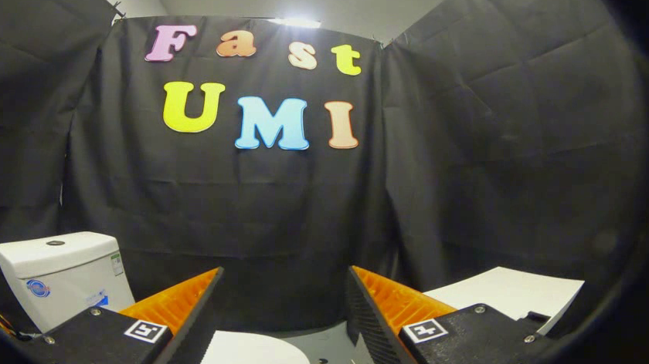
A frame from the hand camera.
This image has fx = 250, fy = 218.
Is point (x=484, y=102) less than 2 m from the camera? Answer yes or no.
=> Yes
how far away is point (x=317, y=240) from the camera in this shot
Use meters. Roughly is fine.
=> 1.16 m
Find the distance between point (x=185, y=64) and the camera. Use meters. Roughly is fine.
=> 1.09 m
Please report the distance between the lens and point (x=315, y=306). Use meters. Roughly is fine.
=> 1.12 m
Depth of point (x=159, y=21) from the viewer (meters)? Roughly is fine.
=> 1.05 m
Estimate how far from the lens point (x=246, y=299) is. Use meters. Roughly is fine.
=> 1.01 m
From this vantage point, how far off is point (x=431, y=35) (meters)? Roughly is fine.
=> 1.07 m
